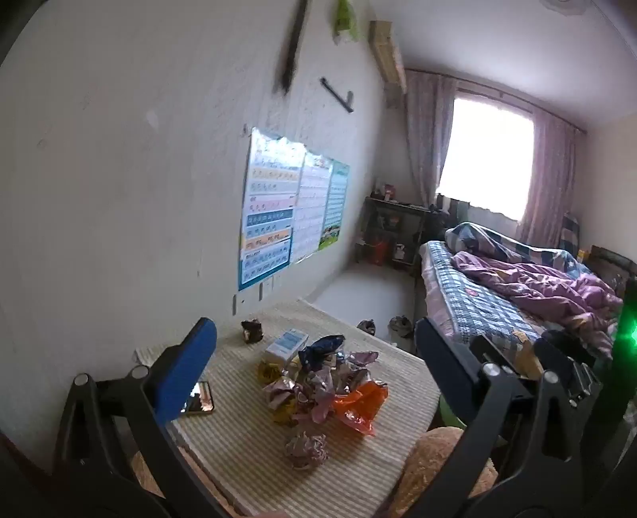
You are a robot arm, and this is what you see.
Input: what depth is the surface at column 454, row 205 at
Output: approximately 2537 mm
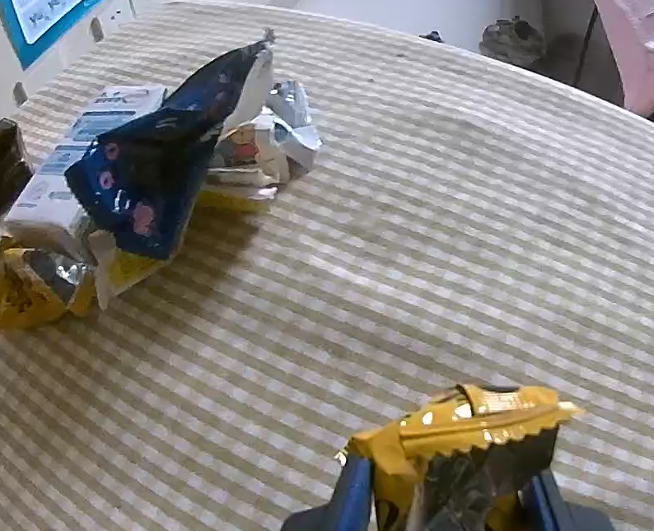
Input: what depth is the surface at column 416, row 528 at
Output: approximately 86 mm
